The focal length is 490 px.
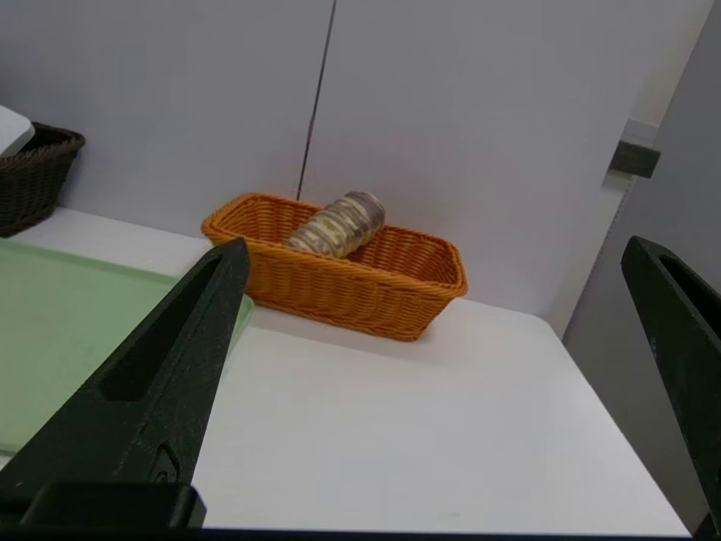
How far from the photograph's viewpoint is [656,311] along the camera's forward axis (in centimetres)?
9.9

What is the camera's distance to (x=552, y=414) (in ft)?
1.60

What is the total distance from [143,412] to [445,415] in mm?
410

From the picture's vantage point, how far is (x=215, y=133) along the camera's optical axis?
25.80 inches

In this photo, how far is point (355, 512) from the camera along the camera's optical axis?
1.073 ft

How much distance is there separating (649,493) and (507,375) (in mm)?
178

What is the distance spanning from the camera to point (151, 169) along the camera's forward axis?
677 millimetres

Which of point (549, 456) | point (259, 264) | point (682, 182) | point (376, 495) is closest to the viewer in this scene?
point (376, 495)

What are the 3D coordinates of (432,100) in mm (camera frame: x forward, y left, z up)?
(625, -93, 219)

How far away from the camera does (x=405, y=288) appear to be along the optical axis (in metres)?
0.50

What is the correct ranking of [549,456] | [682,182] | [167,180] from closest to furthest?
[549,456], [167,180], [682,182]

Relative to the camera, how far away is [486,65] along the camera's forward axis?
1.991 feet

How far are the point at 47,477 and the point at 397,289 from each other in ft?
1.48

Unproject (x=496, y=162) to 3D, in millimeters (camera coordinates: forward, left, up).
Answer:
(651, -184, 146)

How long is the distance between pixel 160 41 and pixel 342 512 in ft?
1.91

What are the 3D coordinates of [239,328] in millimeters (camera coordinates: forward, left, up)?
(496, 120, -58)

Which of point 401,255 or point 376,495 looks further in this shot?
point 401,255

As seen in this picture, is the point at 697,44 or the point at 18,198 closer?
the point at 18,198

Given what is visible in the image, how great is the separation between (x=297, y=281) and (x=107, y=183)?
1.139 feet

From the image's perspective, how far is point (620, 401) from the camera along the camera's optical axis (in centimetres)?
86.6

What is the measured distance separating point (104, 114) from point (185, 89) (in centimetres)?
11.5

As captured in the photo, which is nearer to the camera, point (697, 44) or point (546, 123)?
point (546, 123)

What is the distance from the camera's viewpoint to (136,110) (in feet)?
2.13
